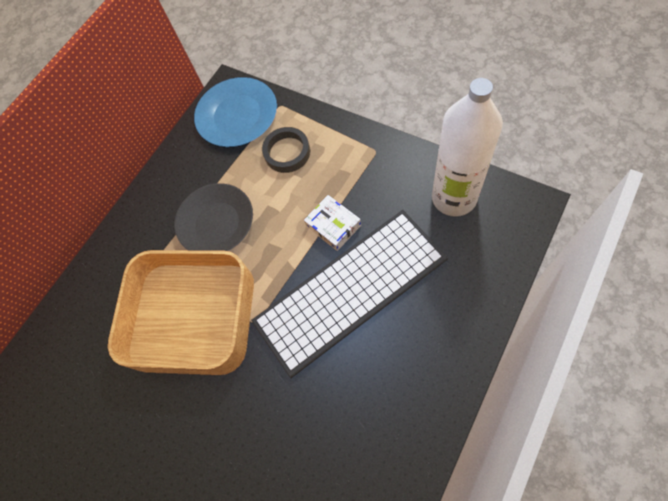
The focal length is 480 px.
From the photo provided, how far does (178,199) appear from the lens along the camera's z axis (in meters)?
1.016

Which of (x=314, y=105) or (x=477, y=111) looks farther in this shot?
(x=314, y=105)

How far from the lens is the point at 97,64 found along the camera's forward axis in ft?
3.284

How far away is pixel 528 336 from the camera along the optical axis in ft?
3.416

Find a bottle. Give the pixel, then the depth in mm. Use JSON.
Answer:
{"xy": [466, 149], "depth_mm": 728}

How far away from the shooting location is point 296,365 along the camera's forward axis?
0.836 metres

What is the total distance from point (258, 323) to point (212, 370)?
0.115m

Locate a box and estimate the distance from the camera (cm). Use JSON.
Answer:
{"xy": [332, 222], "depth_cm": 91.9}

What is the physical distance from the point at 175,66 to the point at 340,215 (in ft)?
2.073

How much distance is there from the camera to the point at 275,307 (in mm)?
880

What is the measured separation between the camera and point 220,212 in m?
0.985

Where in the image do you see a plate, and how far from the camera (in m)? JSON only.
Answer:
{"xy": [214, 218], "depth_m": 0.982}

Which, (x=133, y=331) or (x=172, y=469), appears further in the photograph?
(x=133, y=331)

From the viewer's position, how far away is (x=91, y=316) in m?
0.936

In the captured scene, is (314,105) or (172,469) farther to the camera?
(314,105)

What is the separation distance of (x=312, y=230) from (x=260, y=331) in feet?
0.723

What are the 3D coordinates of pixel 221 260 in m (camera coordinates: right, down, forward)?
(-0.213, 0.018, 0.909)

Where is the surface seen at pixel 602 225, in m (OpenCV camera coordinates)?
(0.461, -0.044, 0.823)

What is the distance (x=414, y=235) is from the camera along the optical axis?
2.964ft

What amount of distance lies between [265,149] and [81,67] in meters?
0.403
